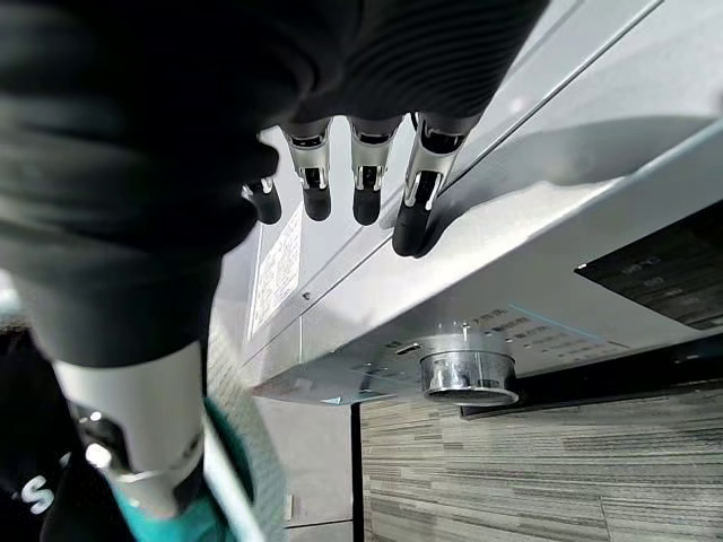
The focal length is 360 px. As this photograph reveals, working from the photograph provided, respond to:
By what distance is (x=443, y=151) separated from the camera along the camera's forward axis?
0.111 m

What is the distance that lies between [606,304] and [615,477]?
836 millimetres

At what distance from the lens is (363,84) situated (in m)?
0.074

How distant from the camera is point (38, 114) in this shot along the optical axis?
40 mm

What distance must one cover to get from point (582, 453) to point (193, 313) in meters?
0.999

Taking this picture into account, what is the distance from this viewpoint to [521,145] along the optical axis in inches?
4.76

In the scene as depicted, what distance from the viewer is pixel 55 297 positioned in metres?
0.050

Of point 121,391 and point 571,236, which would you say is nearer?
point 121,391

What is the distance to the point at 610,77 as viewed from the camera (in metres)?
0.100

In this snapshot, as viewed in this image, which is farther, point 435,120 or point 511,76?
point 511,76

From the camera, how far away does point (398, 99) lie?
8.3 cm

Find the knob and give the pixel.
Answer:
[469, 373]

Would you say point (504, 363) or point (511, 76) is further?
point (504, 363)

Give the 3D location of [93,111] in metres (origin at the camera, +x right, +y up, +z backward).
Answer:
(-0.028, 0.020, -0.040)

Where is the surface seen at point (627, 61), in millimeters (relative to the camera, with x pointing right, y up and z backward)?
(78, 63, -97)

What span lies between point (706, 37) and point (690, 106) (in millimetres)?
19

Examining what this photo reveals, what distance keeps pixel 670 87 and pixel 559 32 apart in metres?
0.048

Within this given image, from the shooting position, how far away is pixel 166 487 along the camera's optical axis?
73 mm
